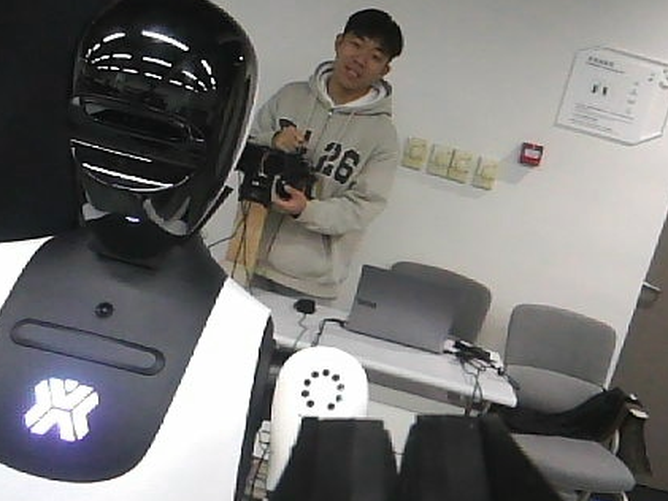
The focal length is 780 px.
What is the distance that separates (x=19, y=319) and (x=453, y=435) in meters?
0.672

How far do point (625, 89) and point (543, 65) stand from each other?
380mm

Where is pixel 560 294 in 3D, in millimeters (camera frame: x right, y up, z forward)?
(1027, -199, 3487)

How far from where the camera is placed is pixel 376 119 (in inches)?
104.30

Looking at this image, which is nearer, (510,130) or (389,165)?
(389,165)

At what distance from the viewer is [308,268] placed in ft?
8.760

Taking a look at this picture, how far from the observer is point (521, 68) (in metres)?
3.375

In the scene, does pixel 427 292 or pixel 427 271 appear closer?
pixel 427 292

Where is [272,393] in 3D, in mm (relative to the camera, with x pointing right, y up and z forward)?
(-61, -142, 774)

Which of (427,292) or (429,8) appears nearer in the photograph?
(427,292)

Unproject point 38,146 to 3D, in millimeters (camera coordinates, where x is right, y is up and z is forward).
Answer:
(-405, 143, 1126)

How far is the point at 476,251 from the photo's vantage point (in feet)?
11.395

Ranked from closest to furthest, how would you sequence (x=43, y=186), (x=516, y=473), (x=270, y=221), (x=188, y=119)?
(x=516, y=473) → (x=188, y=119) → (x=43, y=186) → (x=270, y=221)

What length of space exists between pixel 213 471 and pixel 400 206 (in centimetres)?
280.2

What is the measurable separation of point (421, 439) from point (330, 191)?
8.354 feet

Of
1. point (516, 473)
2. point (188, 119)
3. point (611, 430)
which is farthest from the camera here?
point (611, 430)

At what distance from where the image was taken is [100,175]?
70.1 cm

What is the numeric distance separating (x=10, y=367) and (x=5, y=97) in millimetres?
509

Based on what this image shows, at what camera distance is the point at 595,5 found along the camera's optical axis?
3.326 metres

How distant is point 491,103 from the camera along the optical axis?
133.78 inches

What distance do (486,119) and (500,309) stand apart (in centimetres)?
85.6

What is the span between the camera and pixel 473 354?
250.9cm

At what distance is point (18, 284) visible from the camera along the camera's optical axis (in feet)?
2.419
